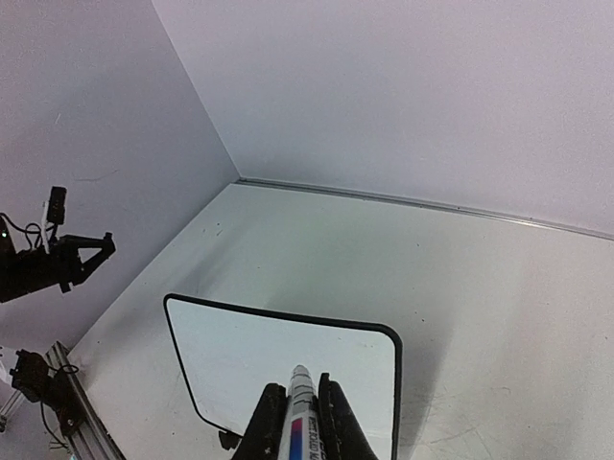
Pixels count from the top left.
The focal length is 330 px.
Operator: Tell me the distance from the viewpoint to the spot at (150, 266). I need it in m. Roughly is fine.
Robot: 0.83
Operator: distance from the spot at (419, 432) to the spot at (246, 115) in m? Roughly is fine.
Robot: 0.79
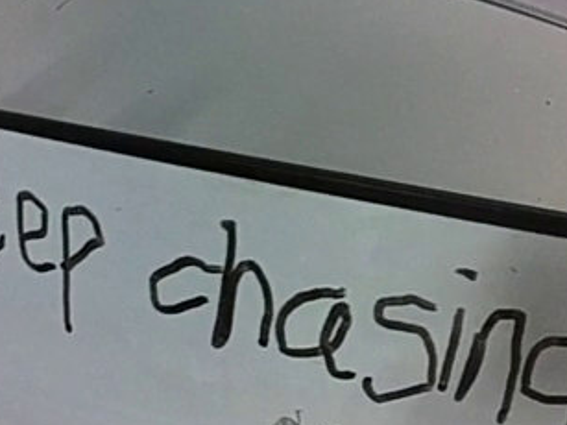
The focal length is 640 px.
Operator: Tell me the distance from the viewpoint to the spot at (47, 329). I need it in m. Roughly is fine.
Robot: 0.23
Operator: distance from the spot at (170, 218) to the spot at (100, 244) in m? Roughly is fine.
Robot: 0.03
